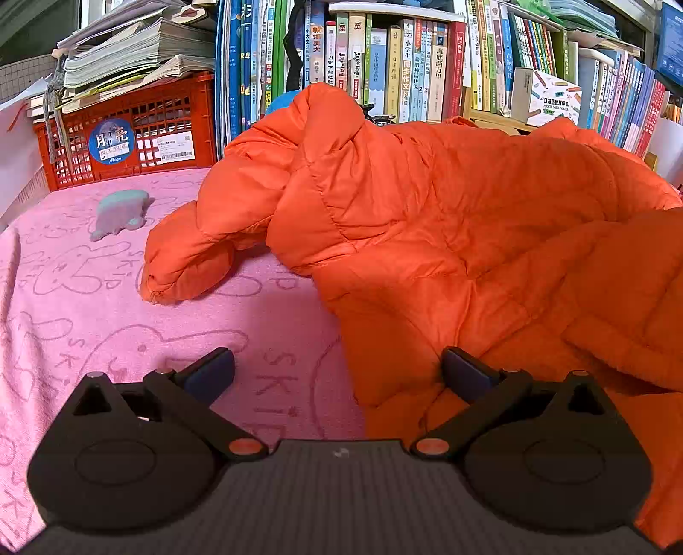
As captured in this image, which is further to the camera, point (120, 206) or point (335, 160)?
point (120, 206)

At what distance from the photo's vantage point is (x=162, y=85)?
32.6 cm

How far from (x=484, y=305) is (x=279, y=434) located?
0.12 metres

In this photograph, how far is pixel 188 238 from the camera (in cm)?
13.6

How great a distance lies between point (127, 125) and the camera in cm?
35.9

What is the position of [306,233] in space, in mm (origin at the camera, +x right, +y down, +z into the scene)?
(-16, -20, 146)

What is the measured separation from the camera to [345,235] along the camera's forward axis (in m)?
0.15

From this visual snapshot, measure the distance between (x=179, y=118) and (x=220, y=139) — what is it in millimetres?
70

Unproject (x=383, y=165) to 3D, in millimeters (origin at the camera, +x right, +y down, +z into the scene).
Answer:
(22, -58, 161)

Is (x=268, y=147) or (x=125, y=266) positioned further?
(x=125, y=266)

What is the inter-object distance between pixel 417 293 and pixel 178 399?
0.11 m

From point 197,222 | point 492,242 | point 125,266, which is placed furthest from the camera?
point 125,266

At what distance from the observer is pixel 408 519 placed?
0.04m

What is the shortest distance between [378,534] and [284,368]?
11.8 centimetres

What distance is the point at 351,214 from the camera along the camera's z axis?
0.15 metres

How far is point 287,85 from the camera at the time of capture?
37.7 centimetres

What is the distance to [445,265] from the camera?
15.8 cm
